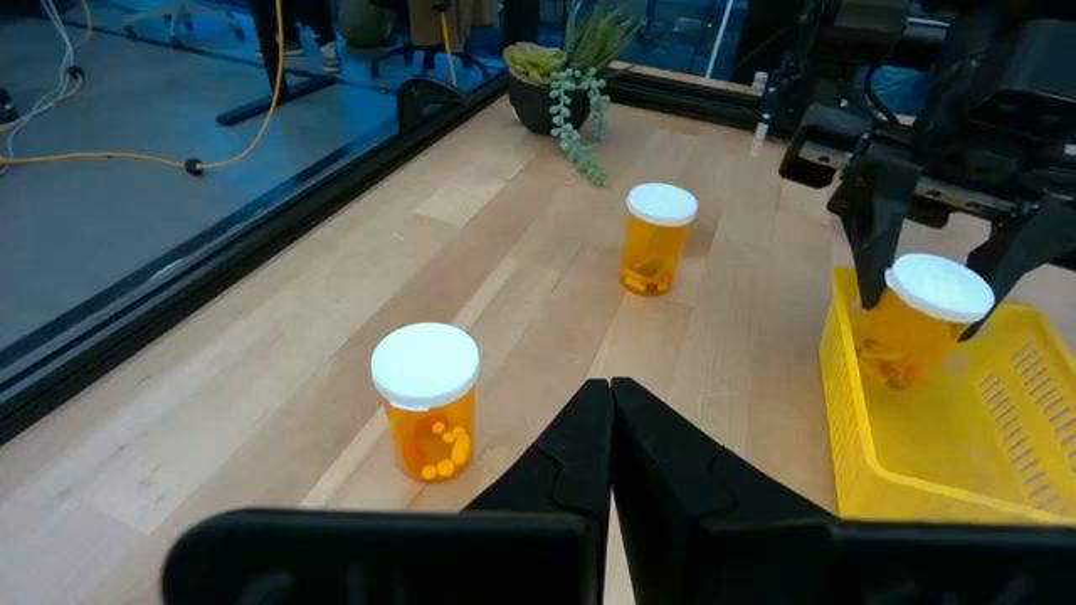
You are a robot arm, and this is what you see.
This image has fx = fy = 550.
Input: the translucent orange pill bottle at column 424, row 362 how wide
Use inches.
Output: roughly 1.5 inches
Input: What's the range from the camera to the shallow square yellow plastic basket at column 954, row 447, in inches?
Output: roughly 11.8 inches
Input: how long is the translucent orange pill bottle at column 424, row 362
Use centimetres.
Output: roughly 7.6 centimetres
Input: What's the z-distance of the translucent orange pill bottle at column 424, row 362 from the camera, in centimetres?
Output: roughly 23.9 centimetres
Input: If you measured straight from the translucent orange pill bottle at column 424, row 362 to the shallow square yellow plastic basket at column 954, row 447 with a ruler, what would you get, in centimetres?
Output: roughly 29.1 centimetres
